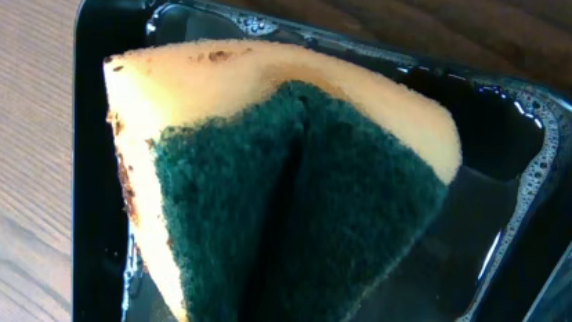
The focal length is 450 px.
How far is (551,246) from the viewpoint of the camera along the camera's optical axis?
16.3 cm

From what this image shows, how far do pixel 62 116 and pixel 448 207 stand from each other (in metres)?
0.215

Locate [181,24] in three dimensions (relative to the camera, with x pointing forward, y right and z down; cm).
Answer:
(19.8, -4.7, -6.1)

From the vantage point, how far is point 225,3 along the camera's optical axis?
182 millimetres

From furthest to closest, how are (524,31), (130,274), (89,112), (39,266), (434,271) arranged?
(39,266) > (130,274) > (89,112) > (434,271) > (524,31)

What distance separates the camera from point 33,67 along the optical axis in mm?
255

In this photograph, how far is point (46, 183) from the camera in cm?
28.1

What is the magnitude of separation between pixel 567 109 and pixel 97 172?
211 millimetres

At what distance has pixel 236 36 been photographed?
189mm

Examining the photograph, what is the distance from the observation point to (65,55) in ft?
0.794

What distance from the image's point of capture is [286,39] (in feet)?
0.595

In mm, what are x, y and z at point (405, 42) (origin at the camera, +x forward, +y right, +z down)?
(169, 43, -43)

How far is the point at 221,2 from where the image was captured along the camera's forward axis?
0.638ft

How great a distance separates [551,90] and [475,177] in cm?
3.7

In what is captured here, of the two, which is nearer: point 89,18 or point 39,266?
point 89,18

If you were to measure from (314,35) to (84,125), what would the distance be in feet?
0.411

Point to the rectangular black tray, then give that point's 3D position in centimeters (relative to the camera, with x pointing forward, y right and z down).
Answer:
(89, 131), at (22.4, -10.2, -1.5)

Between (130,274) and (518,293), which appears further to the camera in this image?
(130,274)
